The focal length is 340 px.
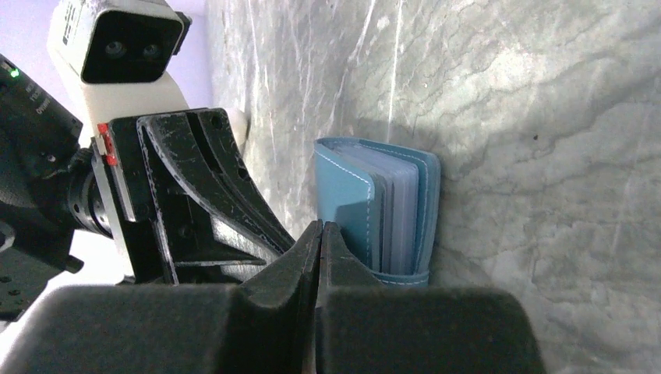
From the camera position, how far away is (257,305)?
41 millimetres

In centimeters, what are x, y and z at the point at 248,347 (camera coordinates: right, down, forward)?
(-1.1, 1.9, 4.0)

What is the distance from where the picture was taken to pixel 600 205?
7.5 cm

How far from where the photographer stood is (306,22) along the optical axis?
0.714 ft

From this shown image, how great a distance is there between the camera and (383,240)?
122 mm

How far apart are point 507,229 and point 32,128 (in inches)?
9.36

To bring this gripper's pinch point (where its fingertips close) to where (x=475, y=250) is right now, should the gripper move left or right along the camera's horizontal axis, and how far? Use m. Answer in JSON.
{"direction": "right", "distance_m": 0.051}

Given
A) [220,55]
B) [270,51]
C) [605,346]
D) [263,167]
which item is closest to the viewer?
[605,346]

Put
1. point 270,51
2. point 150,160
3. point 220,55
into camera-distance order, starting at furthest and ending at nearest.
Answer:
point 220,55
point 270,51
point 150,160

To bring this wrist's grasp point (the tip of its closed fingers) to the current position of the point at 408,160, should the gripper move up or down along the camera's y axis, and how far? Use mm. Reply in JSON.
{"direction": "up", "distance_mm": 28}

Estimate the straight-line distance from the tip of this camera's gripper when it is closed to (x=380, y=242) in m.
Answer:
0.034

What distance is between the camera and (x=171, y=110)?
0.187 meters

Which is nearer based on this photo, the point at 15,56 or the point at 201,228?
the point at 201,228

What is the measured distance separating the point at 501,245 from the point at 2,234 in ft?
0.857

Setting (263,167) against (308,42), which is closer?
(308,42)

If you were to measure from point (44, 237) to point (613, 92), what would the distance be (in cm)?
29.0

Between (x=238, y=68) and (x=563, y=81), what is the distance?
0.428 m

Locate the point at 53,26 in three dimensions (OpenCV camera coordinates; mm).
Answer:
(-125, -70, 148)

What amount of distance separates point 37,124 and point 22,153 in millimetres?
18

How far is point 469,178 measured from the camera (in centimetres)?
10.9

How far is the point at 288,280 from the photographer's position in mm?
81

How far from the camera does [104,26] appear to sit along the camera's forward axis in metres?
0.139

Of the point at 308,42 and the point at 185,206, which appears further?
the point at 308,42

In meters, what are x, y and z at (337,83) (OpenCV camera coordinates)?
(0.001, -0.056, 0.187)

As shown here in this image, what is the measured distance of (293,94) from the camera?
0.257 meters

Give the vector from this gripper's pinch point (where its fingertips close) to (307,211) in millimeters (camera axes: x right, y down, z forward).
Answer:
(-16, 1, 107)

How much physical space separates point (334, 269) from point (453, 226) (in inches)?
2.02
